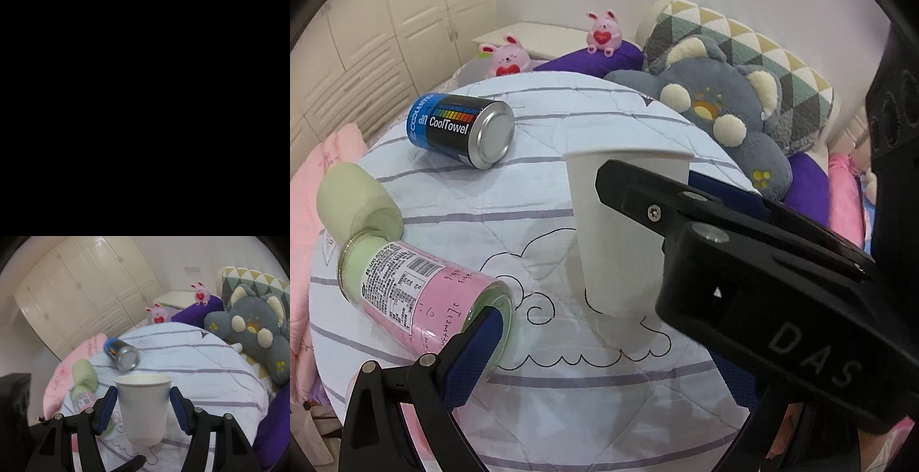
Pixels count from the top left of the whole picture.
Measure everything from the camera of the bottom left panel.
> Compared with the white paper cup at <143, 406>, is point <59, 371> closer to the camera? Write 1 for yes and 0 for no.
0
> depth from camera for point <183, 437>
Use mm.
Roughly 122 millimeters from the viewpoint.
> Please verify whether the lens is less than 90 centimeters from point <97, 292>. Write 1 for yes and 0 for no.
0
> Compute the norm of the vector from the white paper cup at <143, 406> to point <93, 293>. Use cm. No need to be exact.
The distance is about 194 centimeters.
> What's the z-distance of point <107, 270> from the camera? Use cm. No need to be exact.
Roughly 131 centimeters.
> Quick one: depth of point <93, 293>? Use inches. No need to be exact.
The camera is 57 inches from point <93, 293>.
